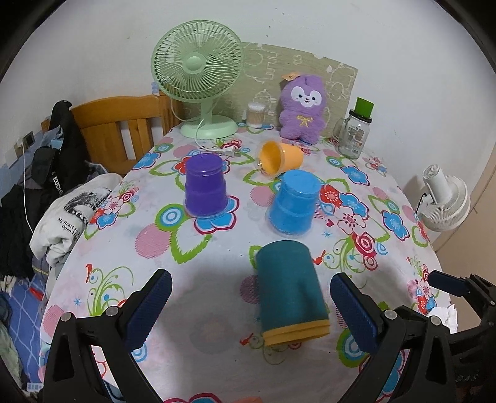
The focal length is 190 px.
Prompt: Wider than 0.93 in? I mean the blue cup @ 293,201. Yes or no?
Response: yes

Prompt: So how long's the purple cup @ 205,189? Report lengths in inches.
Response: 4 in

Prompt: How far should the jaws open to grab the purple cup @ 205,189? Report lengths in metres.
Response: 0.06 m

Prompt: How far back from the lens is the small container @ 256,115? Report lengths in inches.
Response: 21 in

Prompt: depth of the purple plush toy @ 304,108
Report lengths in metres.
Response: 0.46 m

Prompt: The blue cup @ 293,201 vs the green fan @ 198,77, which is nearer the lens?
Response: the blue cup

